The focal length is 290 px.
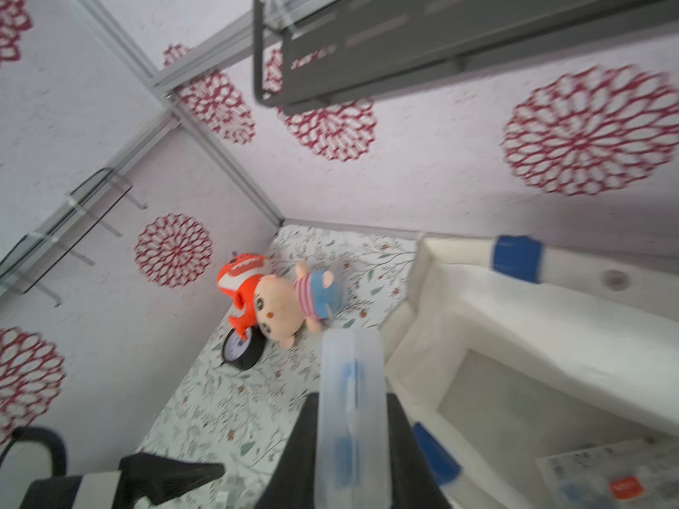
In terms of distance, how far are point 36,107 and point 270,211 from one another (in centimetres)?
50.4

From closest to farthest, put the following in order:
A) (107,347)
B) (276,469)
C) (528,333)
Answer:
(276,469) < (528,333) < (107,347)

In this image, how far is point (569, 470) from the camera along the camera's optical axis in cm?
28.9

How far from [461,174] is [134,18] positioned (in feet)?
2.098

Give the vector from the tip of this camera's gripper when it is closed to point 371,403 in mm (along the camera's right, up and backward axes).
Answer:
(4, 9, 13)

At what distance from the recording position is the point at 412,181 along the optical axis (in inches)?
20.18

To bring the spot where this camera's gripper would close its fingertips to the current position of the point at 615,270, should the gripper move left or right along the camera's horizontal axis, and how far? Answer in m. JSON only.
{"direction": "right", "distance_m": 0.194}

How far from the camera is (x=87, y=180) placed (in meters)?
0.576

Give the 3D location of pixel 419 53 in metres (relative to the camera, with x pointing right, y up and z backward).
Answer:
(0.063, 0.148, -0.219)

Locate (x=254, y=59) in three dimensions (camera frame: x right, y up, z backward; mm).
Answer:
(-102, 219, -343)

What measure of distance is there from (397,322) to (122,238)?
0.663 meters

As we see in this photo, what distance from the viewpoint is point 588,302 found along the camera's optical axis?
0.213 m

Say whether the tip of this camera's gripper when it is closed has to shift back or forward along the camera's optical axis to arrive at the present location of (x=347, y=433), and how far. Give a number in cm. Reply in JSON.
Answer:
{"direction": "back", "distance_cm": 1.7}

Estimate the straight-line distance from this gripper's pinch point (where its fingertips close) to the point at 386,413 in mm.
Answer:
17

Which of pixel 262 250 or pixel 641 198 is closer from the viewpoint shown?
pixel 641 198

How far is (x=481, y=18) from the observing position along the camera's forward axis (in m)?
0.212

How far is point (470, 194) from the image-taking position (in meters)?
0.471

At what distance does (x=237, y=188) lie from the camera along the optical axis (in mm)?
823

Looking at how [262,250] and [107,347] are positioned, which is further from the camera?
[262,250]

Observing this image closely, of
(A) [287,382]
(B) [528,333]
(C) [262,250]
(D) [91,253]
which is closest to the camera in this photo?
(B) [528,333]

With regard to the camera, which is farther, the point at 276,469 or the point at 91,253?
the point at 91,253

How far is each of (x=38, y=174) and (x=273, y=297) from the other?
46.8 cm

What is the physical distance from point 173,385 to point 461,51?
893mm

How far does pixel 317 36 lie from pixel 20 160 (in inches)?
22.40

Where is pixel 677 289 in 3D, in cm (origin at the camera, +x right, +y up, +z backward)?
(21.9, -2.1, -17.4)

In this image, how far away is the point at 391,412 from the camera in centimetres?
8.2

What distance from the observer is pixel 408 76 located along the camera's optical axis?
0.248m
